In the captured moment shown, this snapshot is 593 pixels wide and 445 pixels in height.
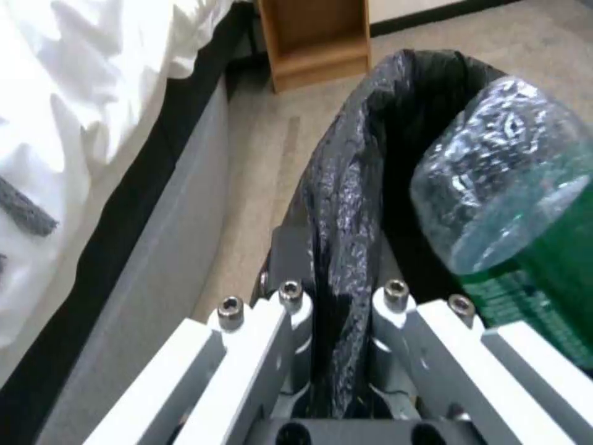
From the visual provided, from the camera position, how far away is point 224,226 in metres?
0.802

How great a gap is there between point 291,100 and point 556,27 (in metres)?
0.992

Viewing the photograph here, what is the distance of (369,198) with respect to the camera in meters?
0.101

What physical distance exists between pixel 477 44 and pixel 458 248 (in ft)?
4.255

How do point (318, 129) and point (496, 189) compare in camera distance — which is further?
point (318, 129)

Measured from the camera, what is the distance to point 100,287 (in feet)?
1.369

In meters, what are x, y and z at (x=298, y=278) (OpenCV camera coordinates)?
(0.001, 0.013, 0.095)

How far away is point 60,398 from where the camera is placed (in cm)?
35.4

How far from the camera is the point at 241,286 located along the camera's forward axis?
66.6cm

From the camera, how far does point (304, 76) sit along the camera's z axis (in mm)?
1238

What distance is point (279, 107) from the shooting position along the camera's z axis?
1.176m

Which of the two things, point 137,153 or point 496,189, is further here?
point 137,153

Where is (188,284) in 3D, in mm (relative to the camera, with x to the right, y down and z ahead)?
(-218, 97, 614)

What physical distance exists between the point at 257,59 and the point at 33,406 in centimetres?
143.4

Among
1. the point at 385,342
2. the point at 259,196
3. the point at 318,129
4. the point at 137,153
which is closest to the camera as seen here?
the point at 385,342

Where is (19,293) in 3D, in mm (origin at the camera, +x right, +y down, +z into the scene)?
(-238, 47, 259)

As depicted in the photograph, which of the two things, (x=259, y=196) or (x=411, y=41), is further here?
(x=411, y=41)

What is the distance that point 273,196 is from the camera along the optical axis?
0.841 m

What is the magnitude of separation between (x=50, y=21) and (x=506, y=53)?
50.32 inches

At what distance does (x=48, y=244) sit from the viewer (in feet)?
0.921

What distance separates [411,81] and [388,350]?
0.099 m

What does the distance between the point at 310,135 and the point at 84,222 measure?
2.433 feet

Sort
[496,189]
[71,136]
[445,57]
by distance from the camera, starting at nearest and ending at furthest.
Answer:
[496,189]
[445,57]
[71,136]
